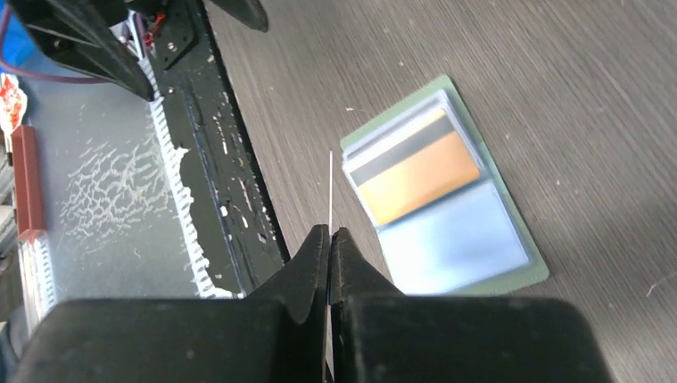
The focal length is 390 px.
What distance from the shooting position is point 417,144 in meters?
0.277

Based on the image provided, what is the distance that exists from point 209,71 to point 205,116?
0.170ft

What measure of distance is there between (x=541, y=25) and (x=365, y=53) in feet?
0.448

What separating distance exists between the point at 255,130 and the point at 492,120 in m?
0.232

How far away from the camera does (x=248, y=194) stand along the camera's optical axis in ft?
1.311

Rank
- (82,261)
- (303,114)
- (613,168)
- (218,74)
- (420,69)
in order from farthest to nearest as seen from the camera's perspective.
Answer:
1. (82,261)
2. (218,74)
3. (303,114)
4. (420,69)
5. (613,168)

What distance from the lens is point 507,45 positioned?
269 mm

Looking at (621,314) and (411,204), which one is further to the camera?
(411,204)

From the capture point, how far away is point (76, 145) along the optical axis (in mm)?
602

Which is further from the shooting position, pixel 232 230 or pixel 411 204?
pixel 232 230

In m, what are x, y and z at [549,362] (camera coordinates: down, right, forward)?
(0.014, 0.017, 0.031)

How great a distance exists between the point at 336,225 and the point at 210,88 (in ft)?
0.755

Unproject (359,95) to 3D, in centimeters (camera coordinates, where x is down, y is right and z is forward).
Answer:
(-8.3, 1.8, 33.3)

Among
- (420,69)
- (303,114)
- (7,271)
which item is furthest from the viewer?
(7,271)

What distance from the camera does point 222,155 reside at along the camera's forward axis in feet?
1.381

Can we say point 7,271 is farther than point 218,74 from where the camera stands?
Yes

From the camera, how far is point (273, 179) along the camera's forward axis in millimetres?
380

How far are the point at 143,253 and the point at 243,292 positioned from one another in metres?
0.181

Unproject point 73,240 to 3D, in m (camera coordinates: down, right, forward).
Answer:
(0.075, -0.407, 0.586)

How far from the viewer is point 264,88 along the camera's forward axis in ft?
1.295

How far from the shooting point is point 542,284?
0.819ft

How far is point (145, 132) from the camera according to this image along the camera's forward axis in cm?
50.0

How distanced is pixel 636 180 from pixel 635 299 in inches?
2.73
